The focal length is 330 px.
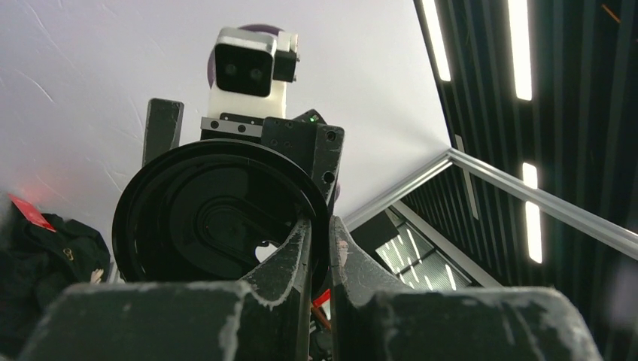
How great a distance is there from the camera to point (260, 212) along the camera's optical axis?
0.14 m

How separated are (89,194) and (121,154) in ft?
0.37

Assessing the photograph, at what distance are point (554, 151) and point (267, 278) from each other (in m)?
2.49

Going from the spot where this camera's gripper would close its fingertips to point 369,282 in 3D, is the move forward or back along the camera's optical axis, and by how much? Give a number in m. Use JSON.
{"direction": "back", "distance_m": 0.073}

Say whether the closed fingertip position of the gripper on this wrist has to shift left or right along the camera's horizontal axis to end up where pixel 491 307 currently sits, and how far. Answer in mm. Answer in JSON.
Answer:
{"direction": "right", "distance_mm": 19}

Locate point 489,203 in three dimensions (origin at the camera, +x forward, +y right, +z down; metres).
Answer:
(3.203, 1.631, 0.216)

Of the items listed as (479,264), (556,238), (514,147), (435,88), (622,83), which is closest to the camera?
(435,88)

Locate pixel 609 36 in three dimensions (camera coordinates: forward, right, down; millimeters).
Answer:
(1441, 1273, -648)

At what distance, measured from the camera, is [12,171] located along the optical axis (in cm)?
61.2

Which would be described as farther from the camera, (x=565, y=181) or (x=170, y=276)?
(x=565, y=181)

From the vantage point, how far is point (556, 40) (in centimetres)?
165.6

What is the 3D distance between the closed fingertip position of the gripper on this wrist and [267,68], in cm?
14.2

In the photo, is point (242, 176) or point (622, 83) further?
point (622, 83)

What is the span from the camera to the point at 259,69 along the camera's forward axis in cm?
23.9

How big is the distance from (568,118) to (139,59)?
215.2cm

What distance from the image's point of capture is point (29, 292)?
0.46 metres

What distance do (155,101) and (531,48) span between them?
2147mm

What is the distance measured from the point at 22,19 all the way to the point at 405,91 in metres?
0.76

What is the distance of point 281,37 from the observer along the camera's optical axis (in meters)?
0.25

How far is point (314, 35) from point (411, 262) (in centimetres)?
428.1

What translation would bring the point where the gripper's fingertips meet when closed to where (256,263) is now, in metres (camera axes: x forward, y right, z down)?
(0.003, -0.030, 0.020)

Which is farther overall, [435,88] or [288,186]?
[435,88]

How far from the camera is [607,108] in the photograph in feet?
5.36

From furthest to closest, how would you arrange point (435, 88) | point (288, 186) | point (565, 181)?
point (565, 181)
point (435, 88)
point (288, 186)

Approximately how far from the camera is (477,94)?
7.987ft

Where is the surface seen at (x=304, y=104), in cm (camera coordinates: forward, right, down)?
(73.8, -4.6, -17.6)

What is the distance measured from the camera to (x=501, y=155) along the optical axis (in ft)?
8.36
